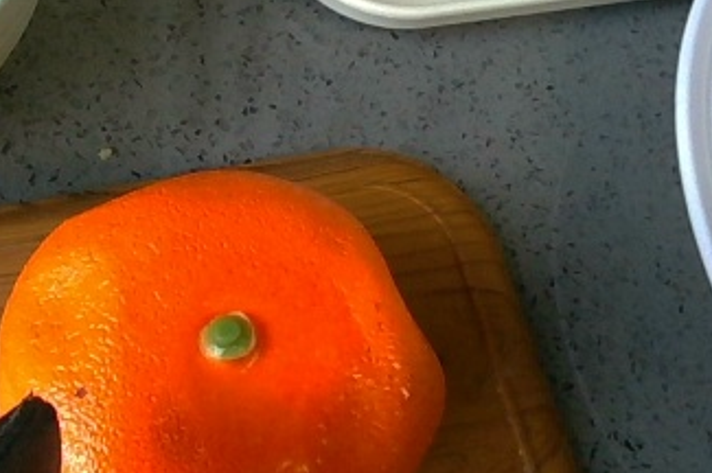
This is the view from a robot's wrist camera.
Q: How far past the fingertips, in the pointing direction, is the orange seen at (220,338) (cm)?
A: 2.0
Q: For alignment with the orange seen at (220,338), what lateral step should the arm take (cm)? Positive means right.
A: -2.3
